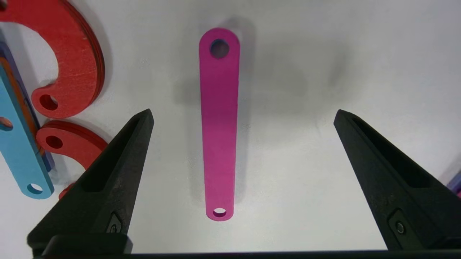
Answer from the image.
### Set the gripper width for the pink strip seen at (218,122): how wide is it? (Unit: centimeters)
2.0 centimeters

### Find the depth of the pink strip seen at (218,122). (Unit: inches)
5.1 inches

